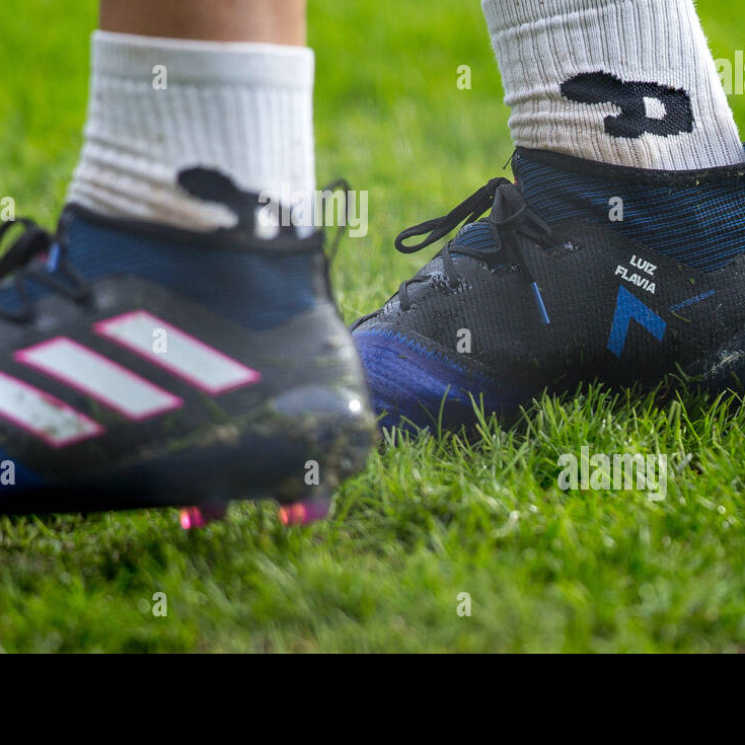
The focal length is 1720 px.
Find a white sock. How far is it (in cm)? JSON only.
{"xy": [611, 56], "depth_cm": 75.4}
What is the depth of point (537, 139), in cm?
78.0
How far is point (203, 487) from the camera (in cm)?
65.4
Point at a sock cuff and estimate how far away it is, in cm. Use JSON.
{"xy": [204, 63], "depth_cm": 64.1}
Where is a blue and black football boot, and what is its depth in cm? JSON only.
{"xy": [599, 289], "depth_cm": 75.4}
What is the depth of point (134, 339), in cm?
65.3
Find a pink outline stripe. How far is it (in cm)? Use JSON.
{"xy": [92, 388], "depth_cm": 65.1}
